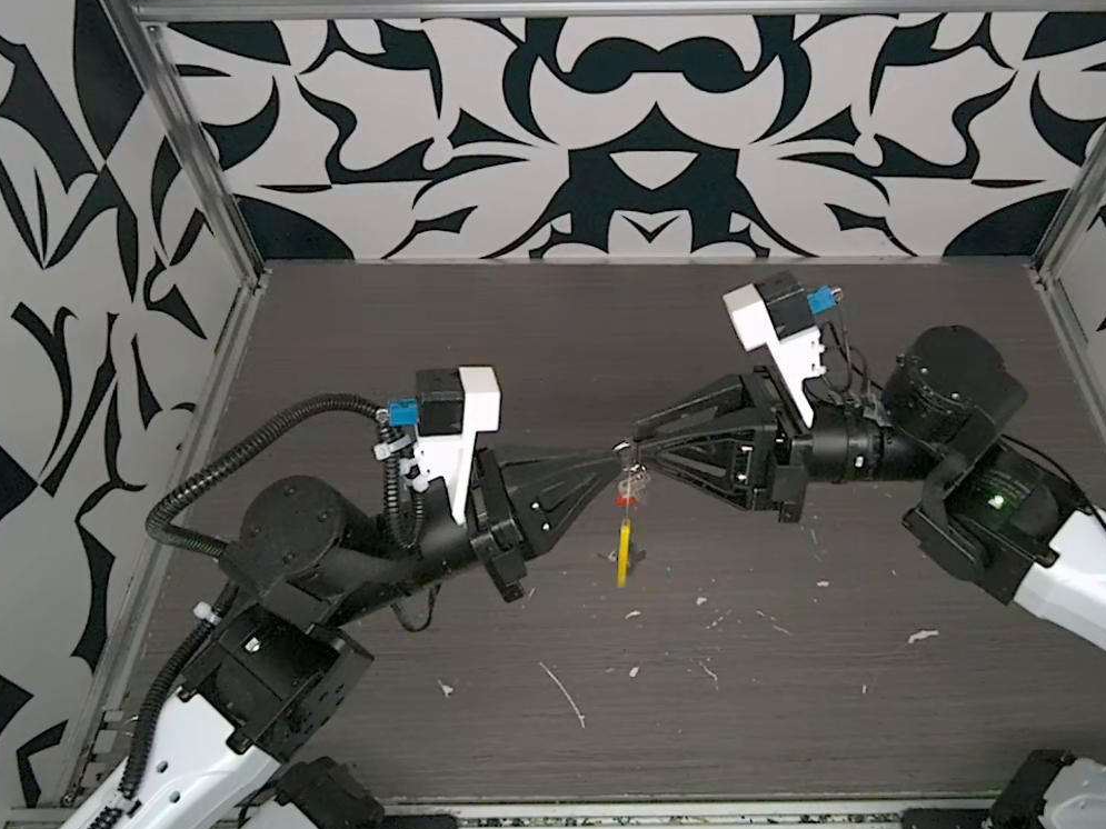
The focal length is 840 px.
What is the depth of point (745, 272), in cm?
126.0
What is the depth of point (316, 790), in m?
0.668
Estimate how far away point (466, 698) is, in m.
0.852
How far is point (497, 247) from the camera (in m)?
1.249
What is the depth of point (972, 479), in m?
0.539
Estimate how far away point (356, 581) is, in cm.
49.0
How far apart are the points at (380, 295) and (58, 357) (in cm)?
45.8
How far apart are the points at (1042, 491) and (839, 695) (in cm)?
42.6
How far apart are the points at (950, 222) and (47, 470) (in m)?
1.161
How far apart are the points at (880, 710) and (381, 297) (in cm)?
85.9
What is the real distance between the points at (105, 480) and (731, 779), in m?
0.745
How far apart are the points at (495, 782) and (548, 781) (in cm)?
5.1
